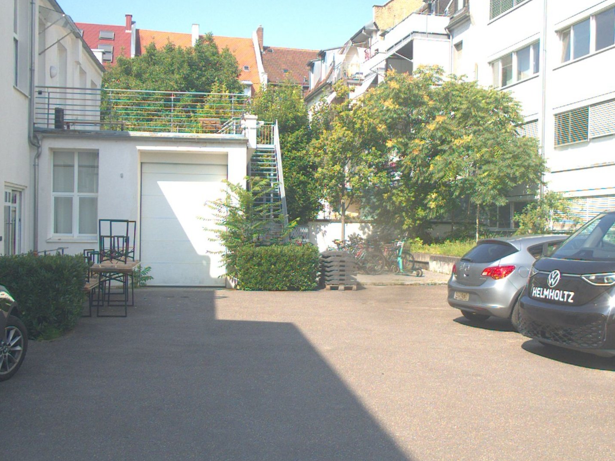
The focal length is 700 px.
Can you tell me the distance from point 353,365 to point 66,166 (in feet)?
45.8

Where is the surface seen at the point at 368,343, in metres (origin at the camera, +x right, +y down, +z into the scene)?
(0.82, 1.46, 9.50)

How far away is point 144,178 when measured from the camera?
19761 millimetres

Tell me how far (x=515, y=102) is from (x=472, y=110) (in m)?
1.89

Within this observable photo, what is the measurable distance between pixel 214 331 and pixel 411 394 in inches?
168

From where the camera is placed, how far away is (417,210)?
1076 inches

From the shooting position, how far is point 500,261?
1098 cm

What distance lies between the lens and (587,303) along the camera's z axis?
8139 millimetres

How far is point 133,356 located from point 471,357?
405 cm

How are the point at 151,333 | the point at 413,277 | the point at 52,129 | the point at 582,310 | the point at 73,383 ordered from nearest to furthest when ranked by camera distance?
1. the point at 73,383
2. the point at 582,310
3. the point at 151,333
4. the point at 52,129
5. the point at 413,277

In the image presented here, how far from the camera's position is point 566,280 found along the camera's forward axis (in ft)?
27.8

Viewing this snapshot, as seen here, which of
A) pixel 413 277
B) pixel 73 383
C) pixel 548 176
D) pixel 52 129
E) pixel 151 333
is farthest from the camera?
pixel 548 176

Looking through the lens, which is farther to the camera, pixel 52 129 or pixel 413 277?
pixel 413 277

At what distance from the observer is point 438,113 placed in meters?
26.2

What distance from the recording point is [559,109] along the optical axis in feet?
87.4

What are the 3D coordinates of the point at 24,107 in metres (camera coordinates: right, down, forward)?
(-7.27, -3.01, 17.91)

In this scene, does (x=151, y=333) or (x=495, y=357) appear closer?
(x=495, y=357)

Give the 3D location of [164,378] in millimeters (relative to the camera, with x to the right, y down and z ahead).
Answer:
(-1408, 1386, 6826)

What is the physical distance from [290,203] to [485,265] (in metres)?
19.5

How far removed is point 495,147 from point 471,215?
158 inches

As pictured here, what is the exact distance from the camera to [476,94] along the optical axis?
27.8 meters

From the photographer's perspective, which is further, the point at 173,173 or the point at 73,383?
the point at 173,173

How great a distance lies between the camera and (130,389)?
6410mm
